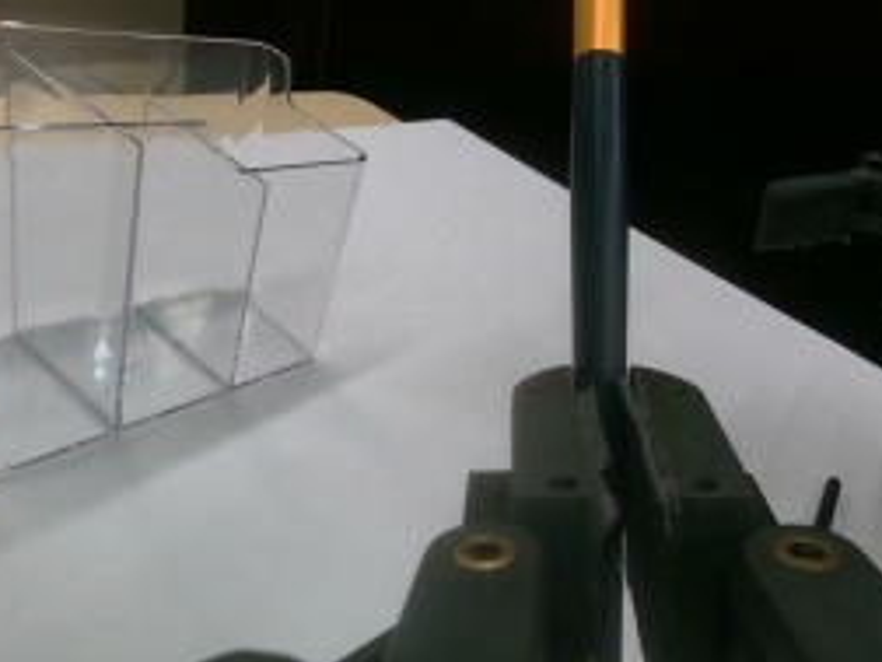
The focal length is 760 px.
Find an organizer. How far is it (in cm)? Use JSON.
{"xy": [92, 187], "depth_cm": 17.9}
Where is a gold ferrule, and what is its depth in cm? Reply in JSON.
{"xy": [607, 40], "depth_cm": 9.8}
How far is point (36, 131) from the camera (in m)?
0.161
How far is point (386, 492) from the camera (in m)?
0.256
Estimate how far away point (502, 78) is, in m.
0.968
